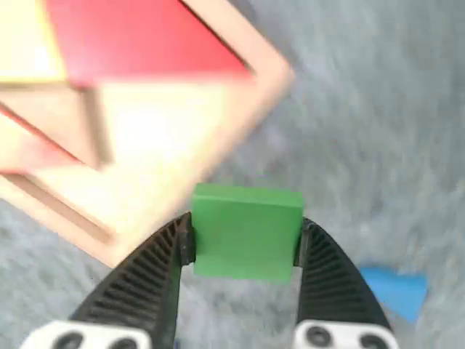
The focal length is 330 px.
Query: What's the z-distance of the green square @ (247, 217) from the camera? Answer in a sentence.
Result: It's 4.6 inches away.
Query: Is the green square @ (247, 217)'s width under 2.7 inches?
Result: yes
